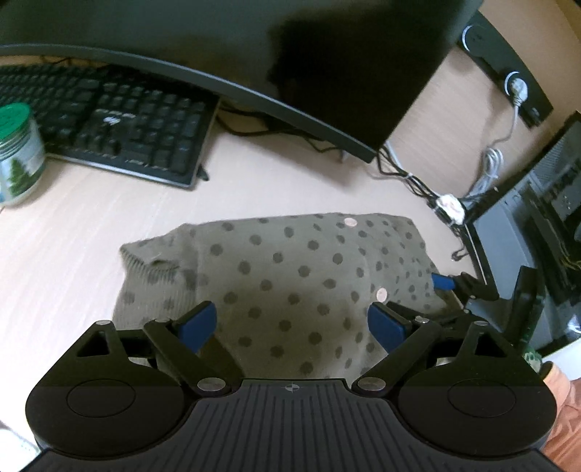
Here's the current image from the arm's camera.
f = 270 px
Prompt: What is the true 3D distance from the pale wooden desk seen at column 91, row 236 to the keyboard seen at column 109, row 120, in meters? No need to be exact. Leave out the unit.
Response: 0.13

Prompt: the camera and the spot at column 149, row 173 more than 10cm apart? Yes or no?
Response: Yes.

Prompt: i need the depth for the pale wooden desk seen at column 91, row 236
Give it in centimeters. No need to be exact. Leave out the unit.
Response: 20

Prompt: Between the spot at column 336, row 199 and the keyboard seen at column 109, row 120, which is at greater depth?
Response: spot at column 336, row 199

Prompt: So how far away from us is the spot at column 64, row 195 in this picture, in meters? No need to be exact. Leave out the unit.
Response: 0.20

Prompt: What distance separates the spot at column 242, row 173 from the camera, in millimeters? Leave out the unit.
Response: 331

